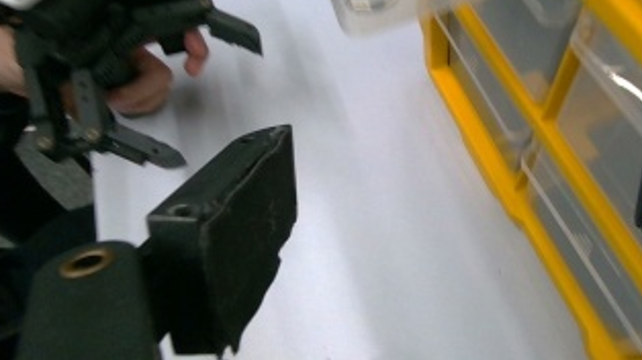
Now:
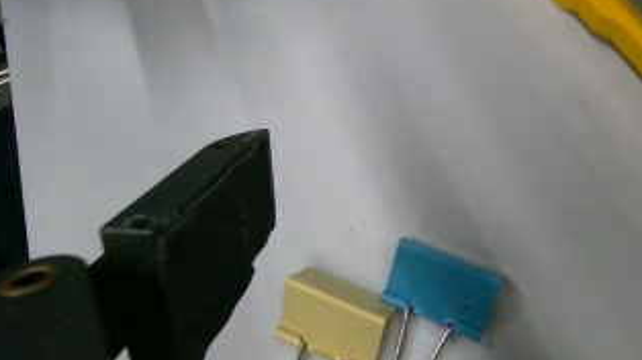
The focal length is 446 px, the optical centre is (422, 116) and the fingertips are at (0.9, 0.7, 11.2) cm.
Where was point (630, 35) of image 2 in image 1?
[530, 231]
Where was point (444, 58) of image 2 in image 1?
[406, 227]
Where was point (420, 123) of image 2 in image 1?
[384, 279]
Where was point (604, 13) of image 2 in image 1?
[514, 213]
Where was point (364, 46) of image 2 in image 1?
[351, 212]
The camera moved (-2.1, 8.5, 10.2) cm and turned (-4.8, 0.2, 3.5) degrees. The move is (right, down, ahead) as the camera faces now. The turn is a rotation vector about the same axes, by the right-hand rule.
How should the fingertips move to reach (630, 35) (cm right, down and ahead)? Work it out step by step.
Same point in image 1: (530, 231)
Lens distortion: small
Without the rotation = (530, 231) rotated by (4.8, -0.2, -3.5) degrees = (532, 185)
Parallax in y = 185 - 35 = 150 px
Pixels from centre = 185 - 116 = 69 px
Depth = (focal length * move down - pixels from centre * move ahead) / parallax = (446 * 8.5 - 69 * 10.2) / 150 = (3791 - 703.8) / 150 = 3087.2 / 150 = 20.6 cm
Right of the camera = (x - centre x) * depth / focal length = (630 - 422) * 20.6 / 446 = 9.6 cm
Down from the camera = (y - centre y) * depth / focal length = (35 - 116) * 20.6 / 446 = -3.7 cm
Offset = (right, down, depth) - fingertips = (9.6, -3.7, 20.6) - (0.9, 0.7, 11.2) = (8.7, -4.4, 9.4) cm
Between the fingers? no
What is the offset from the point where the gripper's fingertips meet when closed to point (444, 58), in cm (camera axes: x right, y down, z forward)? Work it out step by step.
Same point in image 1: (406, 227)
Lens distortion: small
Without the rotation = (406, 227) rotated by (4.8, -0.2, -3.5) degrees = (410, 189)
Parallax in y = 189 - 58 = 131 px
Pixels from centre = 189 - 116 = 73 px
Depth = (focal length * move down - pixels from centre * move ahead) / parallax = (446 * 8.5 - 73 * 10.2) / 131 = (3791 - 744.6) / 131 = 3046.4 / 131 = 23.3 cm
Right of the camera = (x - centre x) * depth / focal length = (444 - 422) * 23.3 / 446 = 1.1 cm
Down from the camera = (y - centre y) * depth / focal length = (58 - 116) * 23.3 / 446 = -3.0 cm
Offset = (right, down, depth) - fingertips = (1.1, -3.0, 23.3) - (0.9, 0.7, 11.2) = (0.2, -3.7, 12.1) cm
Between the fingers? no
